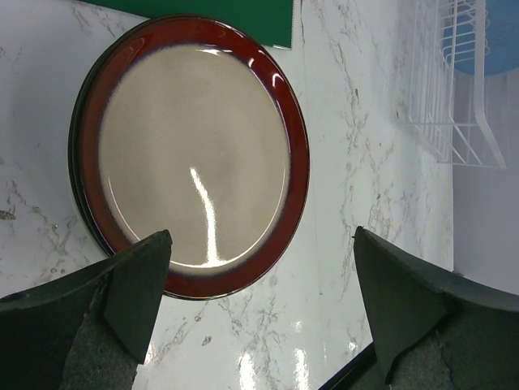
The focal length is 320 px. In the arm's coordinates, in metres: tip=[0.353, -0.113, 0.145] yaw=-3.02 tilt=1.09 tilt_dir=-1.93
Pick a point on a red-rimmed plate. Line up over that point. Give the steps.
Red-rimmed plate: pixel (188, 145)
Spot straight below the gripper: (168, 225)
Error right in the picture ≈ 0.015 m
Error up in the picture ≈ 0.059 m
Picture right, in the arm's axes = (cos(yaw), sin(yaw)) = (cos(-3.02), sin(-3.02)) = (-0.993, -0.121)
Picture up, in the arm's axes = (-sin(yaw), cos(yaw)) = (0.121, -0.993)
Move = error right · picture right + error up · picture up = 0.015 · (-0.993, -0.121) + 0.059 · (0.121, -0.993) = (-0.008, -0.060) m
New position = tip + move = (0.353, -0.113) + (-0.008, -0.060) = (0.345, -0.173) m
Length of the move = √((-0.008)² + (-0.060)²) = 0.061 m
Lined up to begin with (within 0.02 m)? 0.061 ≥ 0.02, so no
